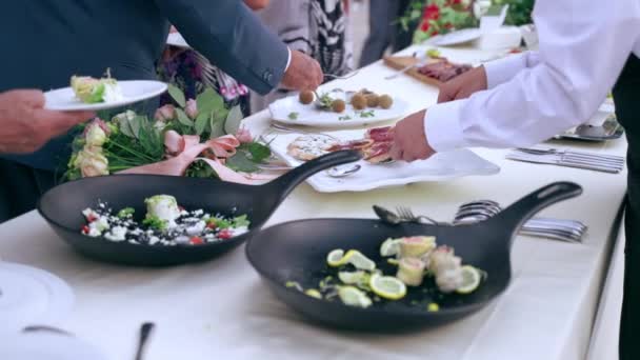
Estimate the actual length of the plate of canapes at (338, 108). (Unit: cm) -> I'd guess 26.4 cm.
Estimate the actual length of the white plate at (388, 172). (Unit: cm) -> I'd guess 34.5 cm.
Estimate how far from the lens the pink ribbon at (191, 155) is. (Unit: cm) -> 167.9 cm.
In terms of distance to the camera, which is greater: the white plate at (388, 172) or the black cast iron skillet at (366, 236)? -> The white plate, I'd say.
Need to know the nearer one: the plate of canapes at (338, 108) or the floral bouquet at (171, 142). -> The floral bouquet, by the look of it.
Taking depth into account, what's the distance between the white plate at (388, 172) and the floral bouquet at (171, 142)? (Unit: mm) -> Close to 339 mm.
